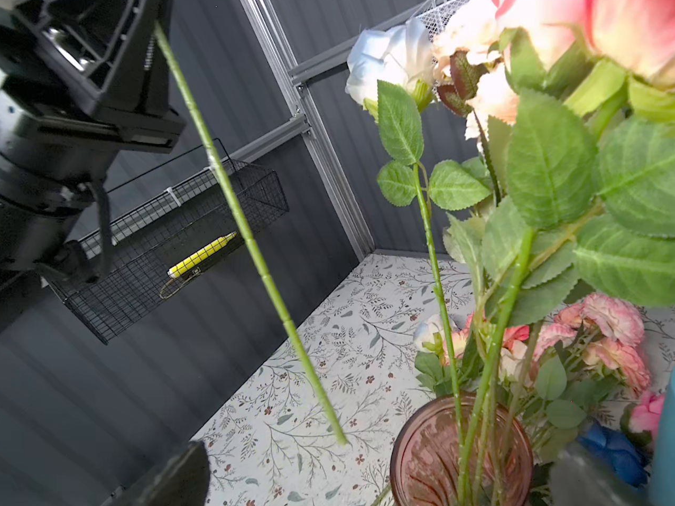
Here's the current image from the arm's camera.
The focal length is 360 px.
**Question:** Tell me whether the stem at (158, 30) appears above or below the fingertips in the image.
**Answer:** Above

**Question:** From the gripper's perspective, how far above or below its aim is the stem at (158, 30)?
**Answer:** Up by 4.2 in

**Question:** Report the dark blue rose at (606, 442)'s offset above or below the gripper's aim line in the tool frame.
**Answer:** Down by 8.7 in

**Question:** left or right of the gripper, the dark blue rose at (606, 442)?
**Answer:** Right

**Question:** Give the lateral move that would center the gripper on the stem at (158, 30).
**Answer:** Left by 4.8 in

